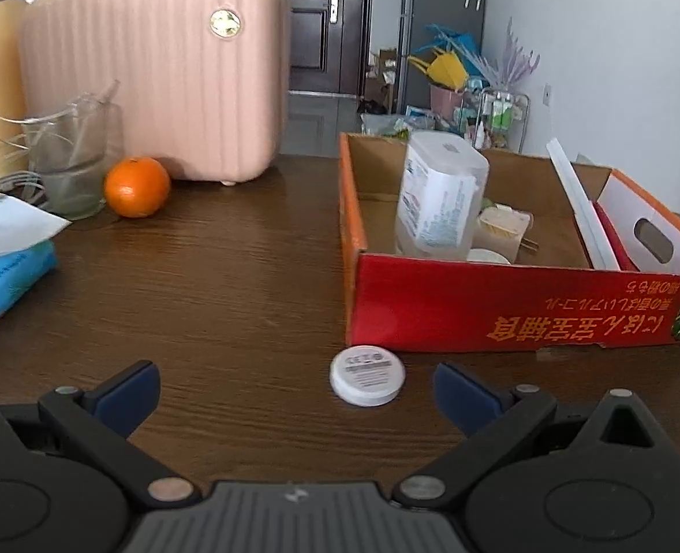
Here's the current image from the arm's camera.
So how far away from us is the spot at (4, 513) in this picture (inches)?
about 1.6 inches
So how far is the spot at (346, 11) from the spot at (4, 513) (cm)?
about 479.5 centimeters
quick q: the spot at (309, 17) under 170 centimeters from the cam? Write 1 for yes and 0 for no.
0
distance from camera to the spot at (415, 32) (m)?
about 2.519 meters
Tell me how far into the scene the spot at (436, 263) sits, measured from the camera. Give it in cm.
about 22.5 centimeters
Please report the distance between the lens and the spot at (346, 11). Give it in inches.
about 154.8 inches
